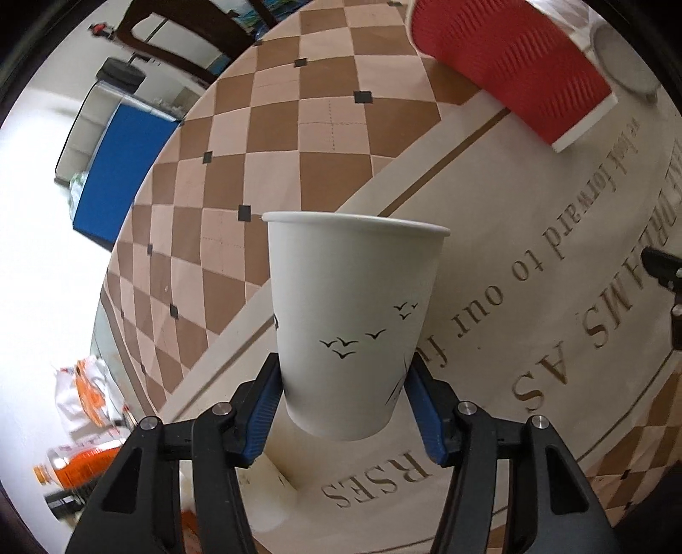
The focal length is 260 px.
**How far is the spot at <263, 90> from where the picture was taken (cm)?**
17.4cm

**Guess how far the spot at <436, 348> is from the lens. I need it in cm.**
13.7cm

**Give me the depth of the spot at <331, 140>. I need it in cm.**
15.5cm

